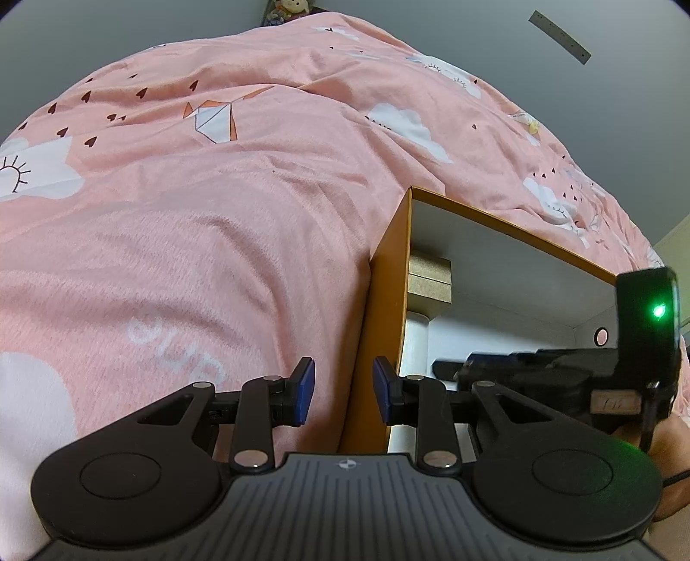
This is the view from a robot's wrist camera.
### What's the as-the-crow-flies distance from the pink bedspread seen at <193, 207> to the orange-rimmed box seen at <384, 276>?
Estimated: 5.4 inches.

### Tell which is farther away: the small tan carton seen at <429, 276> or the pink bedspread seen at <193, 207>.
I'd go with the small tan carton.

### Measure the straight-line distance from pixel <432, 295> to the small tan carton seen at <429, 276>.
That's roughly 0.7 inches.

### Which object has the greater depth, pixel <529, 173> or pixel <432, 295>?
Pixel <529, 173> is deeper.

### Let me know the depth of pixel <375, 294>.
About 9.4 inches from the camera.

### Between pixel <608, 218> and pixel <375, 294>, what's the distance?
Around 42.4 inches, point to point.

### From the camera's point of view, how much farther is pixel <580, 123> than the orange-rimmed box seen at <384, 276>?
Roughly 46.5 inches farther from the camera.

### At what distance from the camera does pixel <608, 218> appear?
32.0 inches or so.

